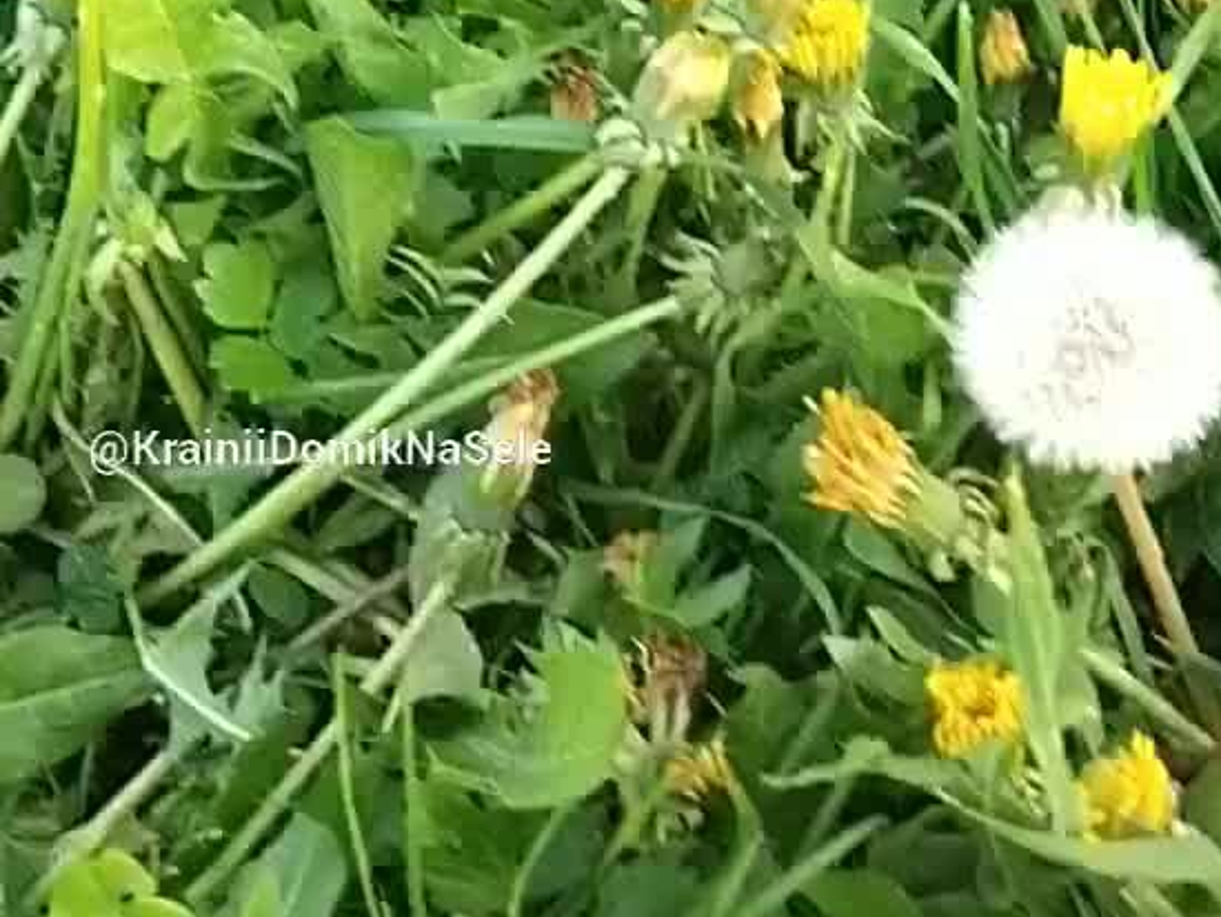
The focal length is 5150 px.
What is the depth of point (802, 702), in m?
0.80
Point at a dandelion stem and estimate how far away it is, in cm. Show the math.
Pixel: (387, 402)
Endpoints: (149, 596), (627, 180)
Apparent size = √((627 − 149)² + (596 − 180)²) = 634 px
Real size ≈ 10.0 cm
Depth = focal length × real size ÷ apparent size = 5150 × 10.0 ÷ 634 = 81.2 cm
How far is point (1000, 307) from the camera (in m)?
0.77
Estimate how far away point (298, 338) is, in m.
0.86
